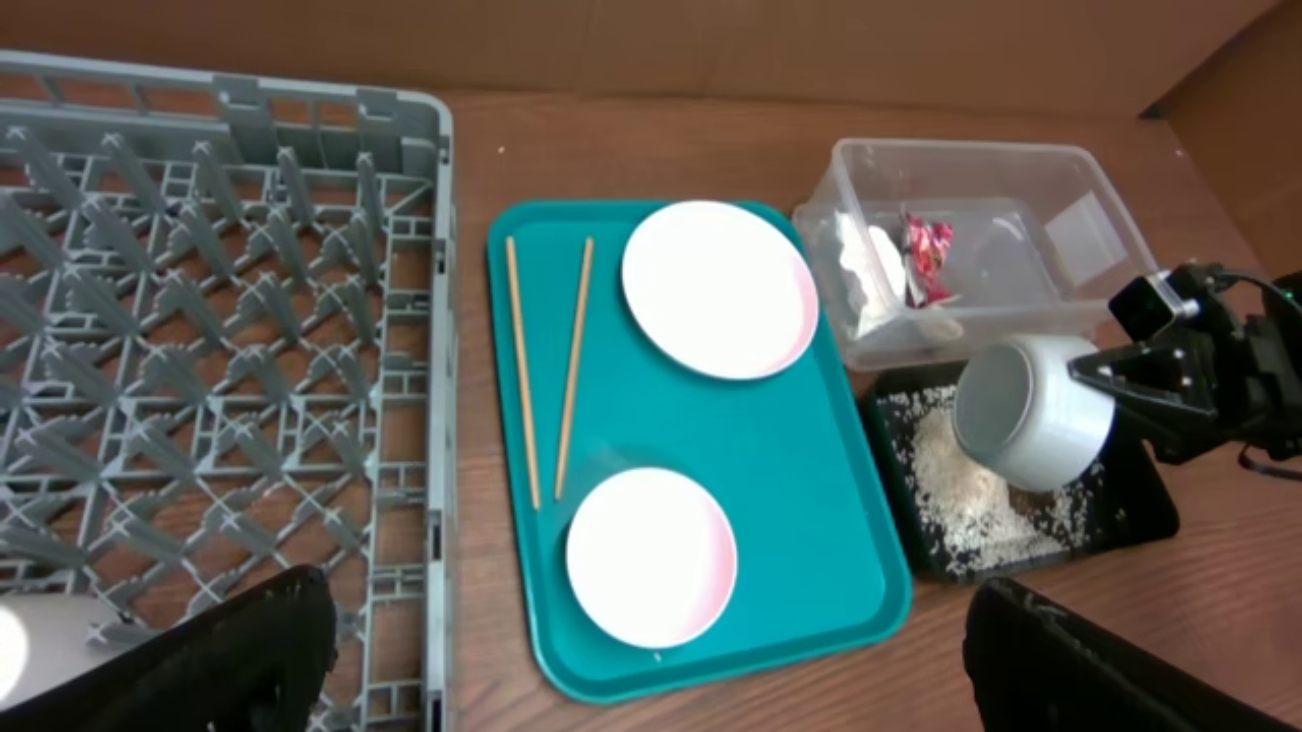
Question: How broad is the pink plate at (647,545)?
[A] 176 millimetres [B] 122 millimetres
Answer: B

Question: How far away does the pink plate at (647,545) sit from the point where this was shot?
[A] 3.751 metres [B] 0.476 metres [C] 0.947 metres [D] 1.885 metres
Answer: B

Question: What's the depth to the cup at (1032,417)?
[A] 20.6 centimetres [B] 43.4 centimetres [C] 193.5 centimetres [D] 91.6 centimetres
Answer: B

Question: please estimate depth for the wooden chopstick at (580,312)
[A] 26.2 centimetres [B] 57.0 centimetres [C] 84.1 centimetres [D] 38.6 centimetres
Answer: B

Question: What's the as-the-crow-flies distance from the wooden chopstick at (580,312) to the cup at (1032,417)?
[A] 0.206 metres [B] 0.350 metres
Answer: B

